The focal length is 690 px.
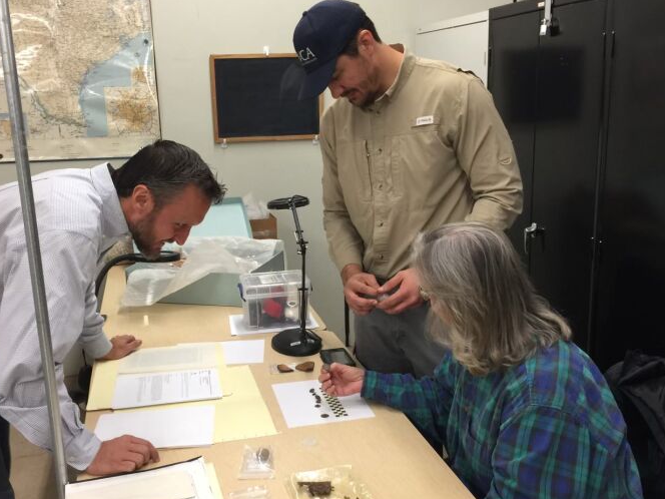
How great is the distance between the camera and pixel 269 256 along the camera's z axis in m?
2.41

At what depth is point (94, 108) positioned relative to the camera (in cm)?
330

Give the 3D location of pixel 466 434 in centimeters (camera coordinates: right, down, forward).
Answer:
(26, 36, 135)

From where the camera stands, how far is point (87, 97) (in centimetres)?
328

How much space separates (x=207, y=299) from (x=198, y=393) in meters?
0.77

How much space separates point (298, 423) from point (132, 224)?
1.82 feet

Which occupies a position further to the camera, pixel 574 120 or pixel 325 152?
pixel 574 120

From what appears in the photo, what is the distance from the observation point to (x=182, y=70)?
338 centimetres

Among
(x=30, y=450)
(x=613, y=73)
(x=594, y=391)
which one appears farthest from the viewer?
(x=30, y=450)

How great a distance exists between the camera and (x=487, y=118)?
183 cm

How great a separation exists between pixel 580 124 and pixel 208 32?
1818 mm

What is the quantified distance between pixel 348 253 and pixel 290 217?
65.5 inches

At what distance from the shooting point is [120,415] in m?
1.53

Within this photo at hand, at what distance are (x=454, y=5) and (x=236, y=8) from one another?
1.11 metres

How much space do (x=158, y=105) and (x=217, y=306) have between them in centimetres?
141

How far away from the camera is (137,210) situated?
146 centimetres

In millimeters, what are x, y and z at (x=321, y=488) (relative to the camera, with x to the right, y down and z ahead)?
(-19, 422, 1207)

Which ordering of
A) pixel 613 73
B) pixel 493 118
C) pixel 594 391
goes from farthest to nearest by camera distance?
1. pixel 613 73
2. pixel 493 118
3. pixel 594 391

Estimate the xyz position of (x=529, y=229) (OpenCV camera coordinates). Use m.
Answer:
(0.79, -0.08, 2.81)

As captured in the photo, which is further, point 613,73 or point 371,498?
point 613,73

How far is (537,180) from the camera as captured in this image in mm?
2756

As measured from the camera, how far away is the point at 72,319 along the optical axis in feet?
4.02

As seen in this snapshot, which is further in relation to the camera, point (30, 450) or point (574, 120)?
point (30, 450)
